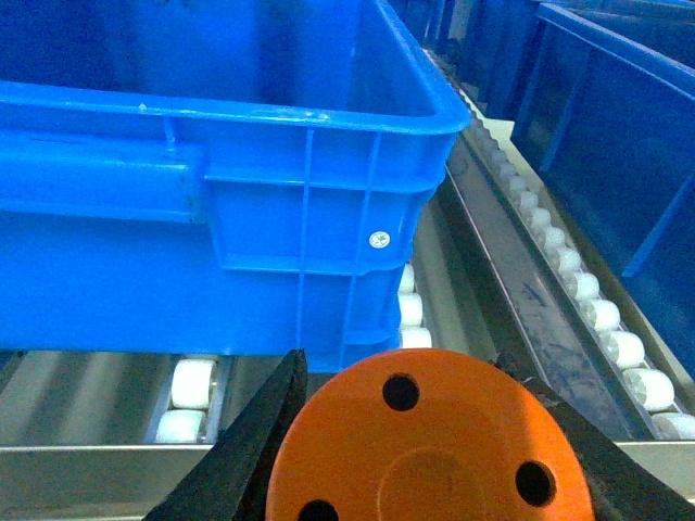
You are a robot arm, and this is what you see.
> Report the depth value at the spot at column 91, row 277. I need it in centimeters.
about 20.7 cm
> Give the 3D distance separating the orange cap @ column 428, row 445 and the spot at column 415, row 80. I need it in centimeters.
about 21.4 cm
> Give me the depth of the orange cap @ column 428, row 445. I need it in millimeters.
about 63 mm
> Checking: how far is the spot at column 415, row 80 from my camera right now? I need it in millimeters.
about 233 mm
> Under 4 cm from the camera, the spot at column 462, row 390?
no
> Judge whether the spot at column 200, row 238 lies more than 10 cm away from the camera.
yes
